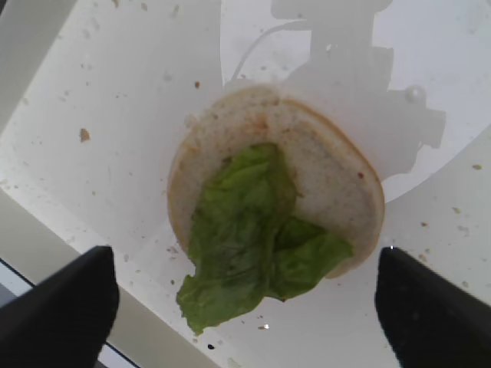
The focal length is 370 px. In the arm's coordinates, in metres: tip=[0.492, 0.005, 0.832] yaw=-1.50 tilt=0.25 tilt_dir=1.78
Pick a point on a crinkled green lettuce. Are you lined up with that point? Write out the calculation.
Crinkled green lettuce: at (244, 231)
Going straight down, the gripper lands at: (263, 231)
Gap right in the picture ≈ -0.007 m
Gap up in the picture ≈ 0.000 m
Picture right, in the arm's axes = (cos(yaw), sin(yaw)) = (cos(-1.50), sin(-1.50)) = (0.071, -0.997)
Picture up, in the arm's axes = (-sin(yaw), cos(yaw)) = (0.997, 0.071)
Move = gap right · picture right + gap up · picture up = -0.007 · (0.071, -0.997) + 0.000 · (0.997, 0.071) = (0.000, 0.007) m
Goal = tip + move = (0.492, 0.005) + (0.000, 0.007) = (0.492, 0.012) m
Length of the move = √(0.000² + 0.007²) = 0.007 m
Lined up (within 0.02 m)? 0.007 < 0.02, so yes
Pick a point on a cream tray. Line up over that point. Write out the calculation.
Cream tray: at (116, 92)
Going straight down, the gripper lands at: (263, 231)
Gap right in the picture ≈ -0.069 m
Gap up in the picture ≈ 0.045 m
Picture right, in the arm's axes = (cos(yaw), sin(yaw)) = (cos(-1.50), sin(-1.50)) = (0.071, -0.997)
Picture up, in the arm's axes = (-sin(yaw), cos(yaw)) = (0.997, 0.071)
Move = gap right · picture right + gap up · picture up = -0.069 · (0.071, -0.997) + 0.045 · (0.997, 0.071) = (0.040, 0.072) m
Goal = tip + move = (0.492, 0.005) + (0.040, 0.072) = (0.532, 0.077) m
Length of the move = √(0.040² + 0.072²) = 0.082 m
Lined up before moving (within 0.02 m)? 0.082 ≥ 0.02, so no
